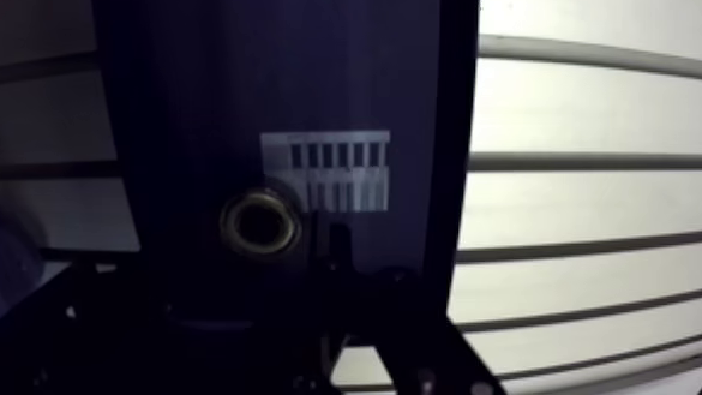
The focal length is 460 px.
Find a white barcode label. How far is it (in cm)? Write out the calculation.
Pixel: (330, 163)
Endpoints: (264, 171), (388, 171)
Size in pixels = 388 − 264 = 124 px
Physical size ≈ 4.9 cm
Distance from the camera = focal length × physical size ÷ size in pixels = 460 × 4.9 ÷ 124 = 18.2 cm
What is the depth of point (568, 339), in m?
0.25
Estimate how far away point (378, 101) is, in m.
0.17
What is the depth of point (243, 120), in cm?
17.4
